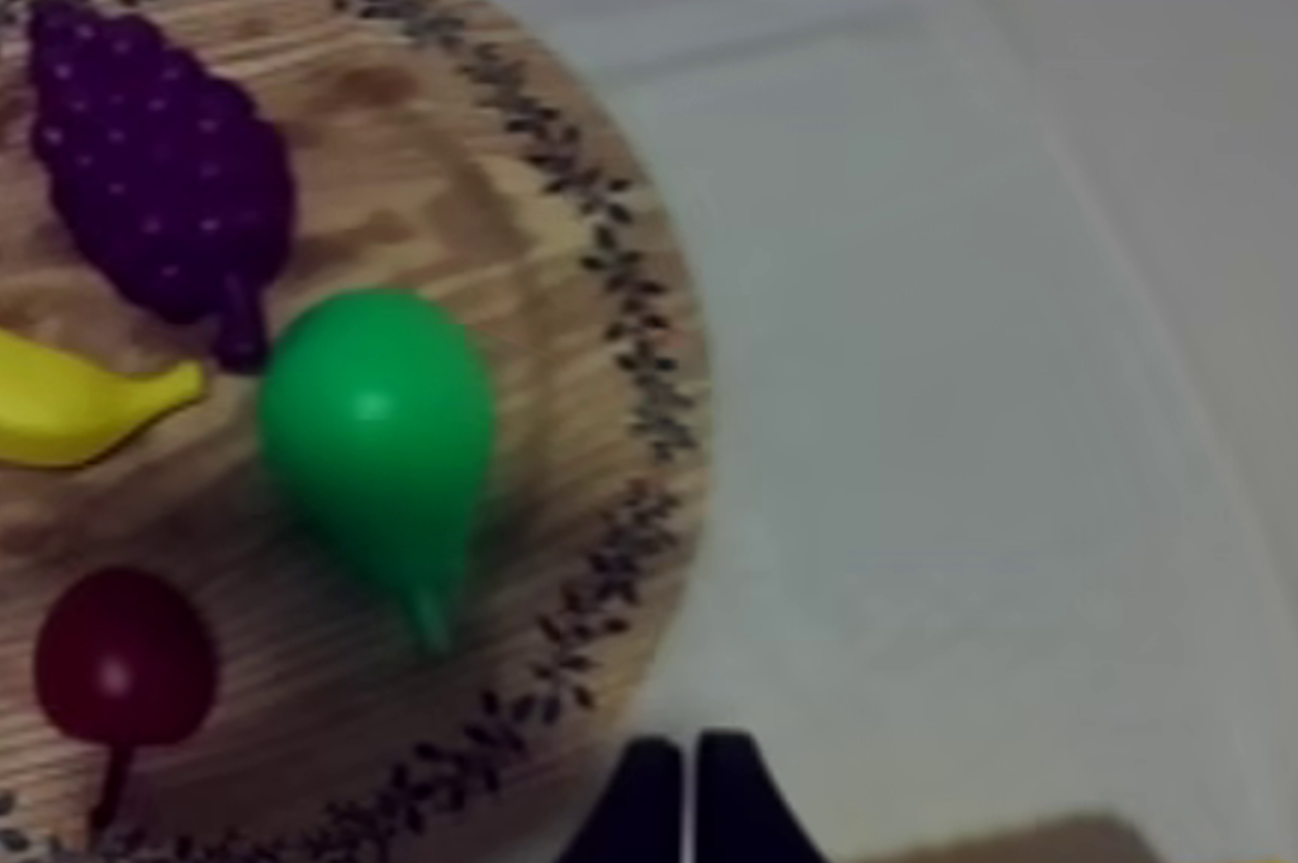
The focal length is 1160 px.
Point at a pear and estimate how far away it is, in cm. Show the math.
Location: (385, 438)
Endpoints: (322, 527), (490, 372)
Size in pixels = √((490 - 322)² + (527 - 372)²) = 229 px
True size ≈ 5.7 cm
Depth = focal length × true size / size in pixels = 1160 × 5.7 / 229 = 28.9 cm
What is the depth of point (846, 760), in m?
0.360
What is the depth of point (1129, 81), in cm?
42.9
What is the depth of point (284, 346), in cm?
26.8
